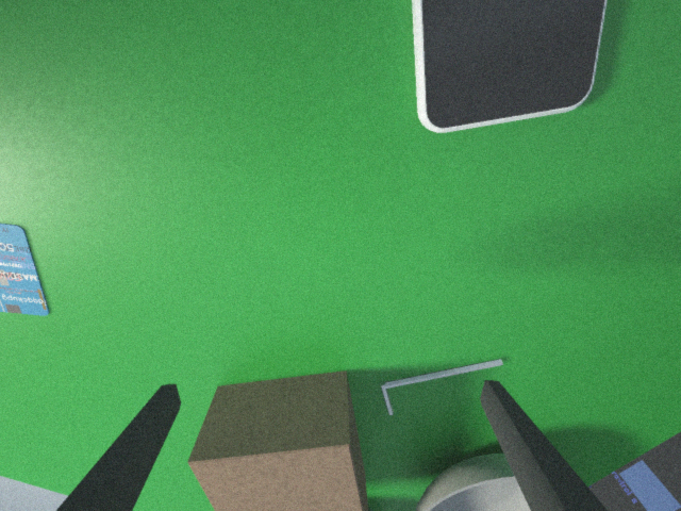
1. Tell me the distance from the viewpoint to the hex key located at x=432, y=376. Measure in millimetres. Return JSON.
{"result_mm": 204}
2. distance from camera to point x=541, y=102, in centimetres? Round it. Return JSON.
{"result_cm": 13}
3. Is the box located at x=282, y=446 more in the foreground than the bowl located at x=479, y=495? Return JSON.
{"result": true}
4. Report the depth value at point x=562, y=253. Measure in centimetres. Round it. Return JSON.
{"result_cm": 17}
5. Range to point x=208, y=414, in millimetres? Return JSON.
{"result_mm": 189}
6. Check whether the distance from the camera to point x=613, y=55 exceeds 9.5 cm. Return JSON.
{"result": true}
